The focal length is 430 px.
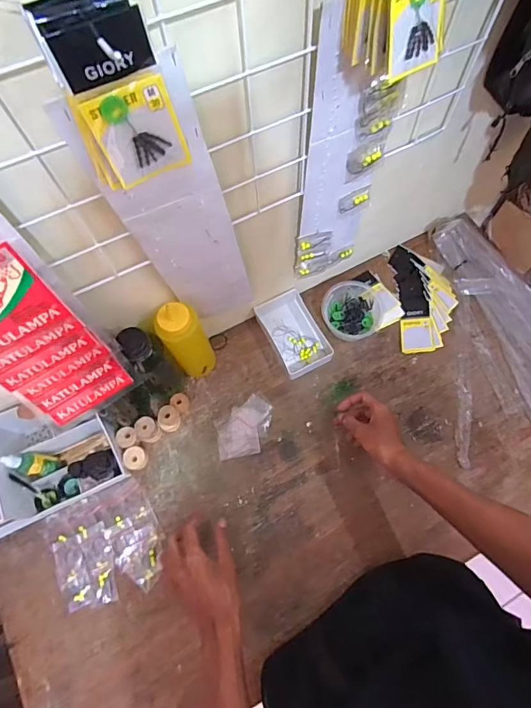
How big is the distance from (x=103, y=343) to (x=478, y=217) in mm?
746

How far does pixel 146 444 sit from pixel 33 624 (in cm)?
27.1

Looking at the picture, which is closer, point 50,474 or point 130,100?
point 130,100

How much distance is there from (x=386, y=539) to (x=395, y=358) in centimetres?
28.4

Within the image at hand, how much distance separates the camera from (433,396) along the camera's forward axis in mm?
709

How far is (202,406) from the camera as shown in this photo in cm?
72.3

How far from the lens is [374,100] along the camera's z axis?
0.402 meters

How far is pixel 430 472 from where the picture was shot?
52.9cm

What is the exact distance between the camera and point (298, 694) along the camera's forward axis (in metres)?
0.496

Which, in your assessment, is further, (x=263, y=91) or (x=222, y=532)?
(x=222, y=532)

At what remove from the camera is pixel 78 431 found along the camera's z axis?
689 mm

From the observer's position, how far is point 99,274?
1.543 ft

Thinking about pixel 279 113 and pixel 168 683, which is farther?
pixel 168 683

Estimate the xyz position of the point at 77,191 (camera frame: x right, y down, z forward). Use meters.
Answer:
(-0.159, -0.138, 0.367)

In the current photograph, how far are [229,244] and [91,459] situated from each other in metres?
0.365

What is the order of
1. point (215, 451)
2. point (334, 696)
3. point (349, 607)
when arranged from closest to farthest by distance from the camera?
point (334, 696) < point (349, 607) < point (215, 451)

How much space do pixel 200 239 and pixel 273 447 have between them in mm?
359

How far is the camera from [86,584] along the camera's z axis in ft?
2.074

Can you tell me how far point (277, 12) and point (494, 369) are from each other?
2.020ft

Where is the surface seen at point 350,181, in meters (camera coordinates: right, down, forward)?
(0.103, -0.208, 0.505)

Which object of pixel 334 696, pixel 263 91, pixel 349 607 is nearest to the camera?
pixel 263 91

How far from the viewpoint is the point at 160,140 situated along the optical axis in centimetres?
27.3

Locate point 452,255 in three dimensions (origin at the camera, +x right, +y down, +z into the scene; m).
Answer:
(0.342, -0.180, 0.762)
